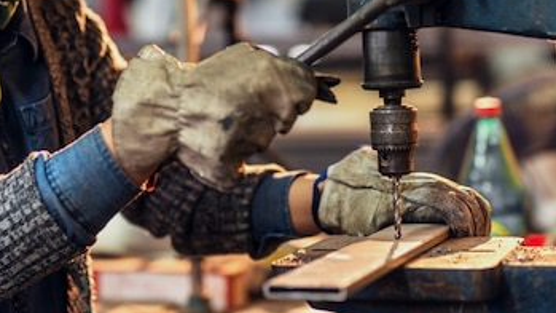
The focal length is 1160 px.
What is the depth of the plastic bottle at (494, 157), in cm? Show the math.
Edge pixels: (478, 98), (516, 236)
Physical span ≈ 25.3 cm
Apparent span = √((516 - 478)² + (236 - 98)²) = 143 px
Distance = focal length · physical span / apparent span = 1160 · 25.3 / 143 = 205.2 cm
